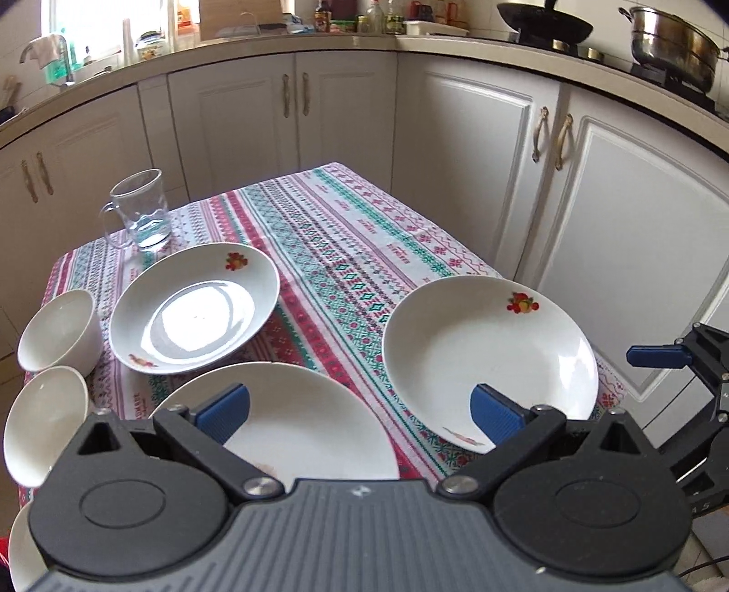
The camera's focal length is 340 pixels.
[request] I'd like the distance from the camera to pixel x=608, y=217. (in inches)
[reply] 23.3 in from the camera.
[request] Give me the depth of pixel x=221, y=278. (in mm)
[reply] Maybe 356 mm.
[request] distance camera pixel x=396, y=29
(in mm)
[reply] 1017 mm.
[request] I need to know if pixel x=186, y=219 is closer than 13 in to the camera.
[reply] no
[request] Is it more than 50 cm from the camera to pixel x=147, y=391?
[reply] no
